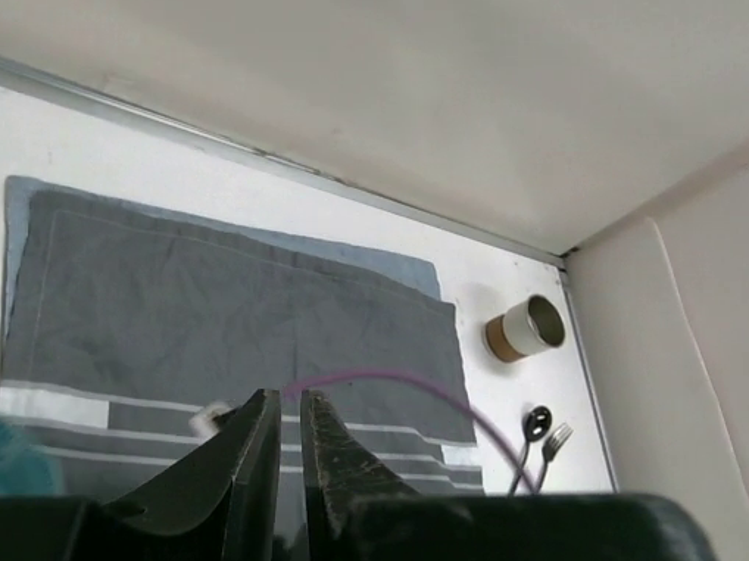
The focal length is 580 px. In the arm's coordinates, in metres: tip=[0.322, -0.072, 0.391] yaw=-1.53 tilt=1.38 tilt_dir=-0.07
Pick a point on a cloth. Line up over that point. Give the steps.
Cloth: at (147, 320)
Where the gripper would land: (54, 546)
Error right in the image ~ 0.045 m
Error up in the image ~ 0.205 m
Image right, in the arm's axes = (cos(yaw), sin(yaw)) = (cos(-1.53), sin(-1.53)) = (0.041, -0.999)
Image up, in the arm's axes = (-sin(yaw), cos(yaw)) = (0.999, 0.041)
Move = error right * image right + error up * image up = 0.045 * (0.041, -0.999) + 0.205 * (0.999, 0.041) = (0.207, -0.037) m
Goal = tip + move = (0.322, -0.072) + (0.207, -0.037) = (0.529, -0.109) m
Distance to move = sqrt(0.207**2 + (-0.037)**2) = 0.210 m
Already lined up (within 0.02 m)? 0.210 >= 0.02, so no
